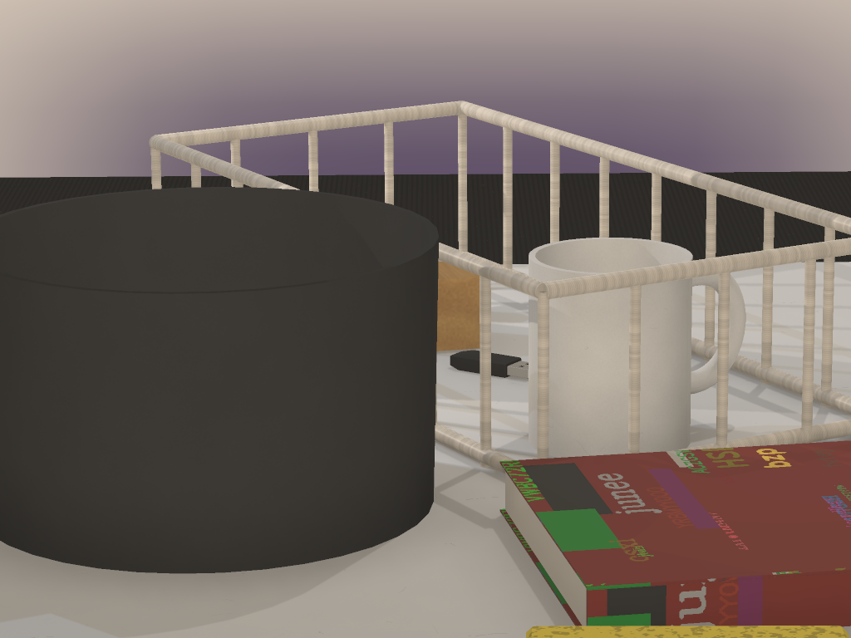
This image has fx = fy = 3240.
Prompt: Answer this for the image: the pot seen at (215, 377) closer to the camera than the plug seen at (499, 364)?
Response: Yep.

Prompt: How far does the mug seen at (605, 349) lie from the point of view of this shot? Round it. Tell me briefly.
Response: Roughly 5ft.

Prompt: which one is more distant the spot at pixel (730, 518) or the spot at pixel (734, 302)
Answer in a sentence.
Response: The farther one is the spot at pixel (734, 302).

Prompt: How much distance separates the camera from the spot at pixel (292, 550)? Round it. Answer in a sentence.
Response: It's roughly 4ft from the lens.

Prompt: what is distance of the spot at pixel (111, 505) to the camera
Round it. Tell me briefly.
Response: 4ft or so.

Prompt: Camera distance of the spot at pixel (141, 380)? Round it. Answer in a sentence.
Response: Its depth is about 4ft.

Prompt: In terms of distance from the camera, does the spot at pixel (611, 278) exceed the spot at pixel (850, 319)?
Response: Nope.

